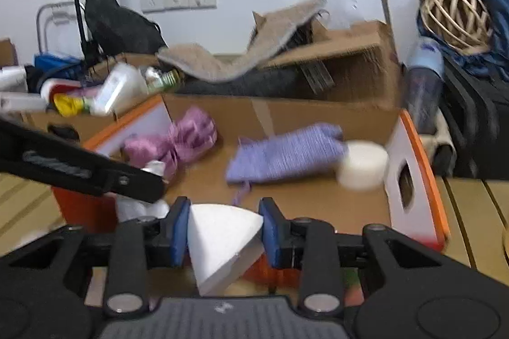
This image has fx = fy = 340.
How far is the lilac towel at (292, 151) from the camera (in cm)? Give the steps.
True size ≈ 13.0 cm
Opposite edges: (226, 171), (340, 138)
Apparent size = √((340 − 226)² + (171 − 138)²) = 119 px
Distance = focal length × true size ÷ apparent size = 340 × 13.0 ÷ 119 = 37.1 cm
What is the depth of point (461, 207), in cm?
28.8
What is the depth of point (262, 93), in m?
0.45
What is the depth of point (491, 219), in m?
0.26
